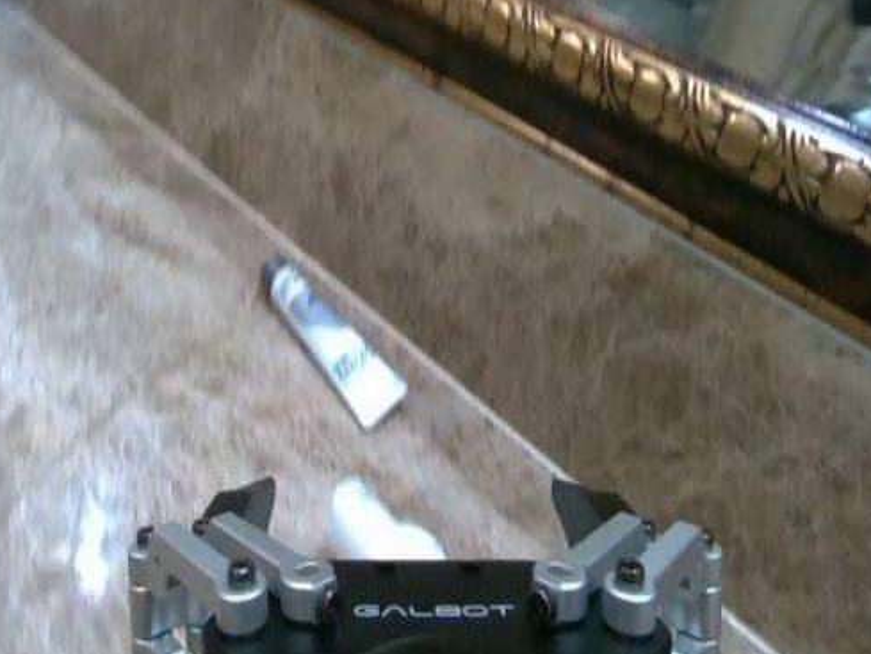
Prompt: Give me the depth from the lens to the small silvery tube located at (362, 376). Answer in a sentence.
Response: In this image, the depth of the small silvery tube located at (362, 376) is roughly 33.9cm.

